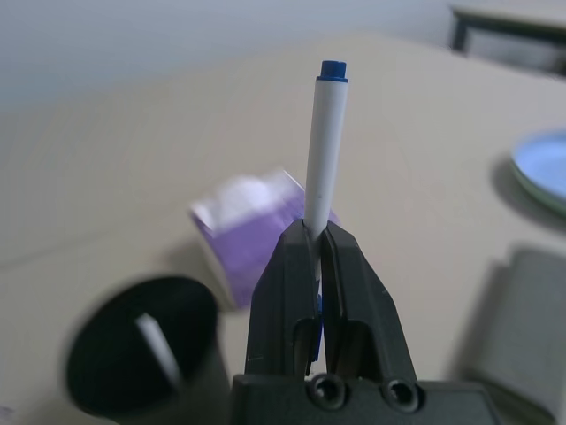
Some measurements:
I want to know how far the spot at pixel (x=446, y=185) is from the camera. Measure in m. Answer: It's about 0.463 m away.
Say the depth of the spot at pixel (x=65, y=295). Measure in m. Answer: Roughly 0.383 m.
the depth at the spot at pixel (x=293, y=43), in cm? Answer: Its depth is about 108.1 cm.
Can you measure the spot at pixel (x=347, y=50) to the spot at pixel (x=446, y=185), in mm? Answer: My estimate is 659 mm.
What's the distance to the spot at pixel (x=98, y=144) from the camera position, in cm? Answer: The depth is 66.7 cm.
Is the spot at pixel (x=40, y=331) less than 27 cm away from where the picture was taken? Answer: No.
